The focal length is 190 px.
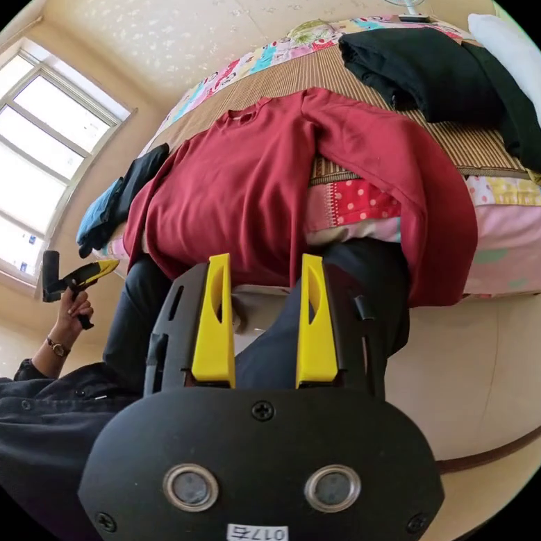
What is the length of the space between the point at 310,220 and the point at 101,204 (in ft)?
3.259

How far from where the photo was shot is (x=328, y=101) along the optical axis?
0.976 feet

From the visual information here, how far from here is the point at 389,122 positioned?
0.634ft

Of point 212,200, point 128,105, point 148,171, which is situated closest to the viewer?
point 212,200

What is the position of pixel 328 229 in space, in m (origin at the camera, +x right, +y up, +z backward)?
(0.083, 0.058, -0.268)

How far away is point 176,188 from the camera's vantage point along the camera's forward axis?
44.6 cm

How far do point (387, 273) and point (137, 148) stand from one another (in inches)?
88.78

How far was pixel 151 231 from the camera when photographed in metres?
0.465

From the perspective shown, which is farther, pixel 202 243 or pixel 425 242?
pixel 202 243

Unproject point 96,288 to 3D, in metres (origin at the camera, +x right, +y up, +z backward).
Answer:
(-1.551, -0.187, -1.310)

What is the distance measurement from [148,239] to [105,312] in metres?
1.560

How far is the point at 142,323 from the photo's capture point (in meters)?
0.418

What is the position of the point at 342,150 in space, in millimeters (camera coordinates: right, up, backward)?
(106, 172, -238)

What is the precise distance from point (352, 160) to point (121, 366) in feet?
2.028

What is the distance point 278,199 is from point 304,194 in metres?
0.041

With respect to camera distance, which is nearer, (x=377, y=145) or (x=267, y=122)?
(x=377, y=145)

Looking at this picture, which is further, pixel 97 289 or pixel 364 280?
pixel 97 289

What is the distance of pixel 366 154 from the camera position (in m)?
0.212

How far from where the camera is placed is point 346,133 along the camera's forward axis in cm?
23.8

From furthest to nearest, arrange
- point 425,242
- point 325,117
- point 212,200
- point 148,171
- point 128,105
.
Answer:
point 128,105
point 148,171
point 212,200
point 325,117
point 425,242

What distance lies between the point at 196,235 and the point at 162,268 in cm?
21.0

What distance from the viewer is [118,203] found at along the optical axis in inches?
27.88

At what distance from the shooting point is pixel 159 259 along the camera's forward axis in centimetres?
49.6
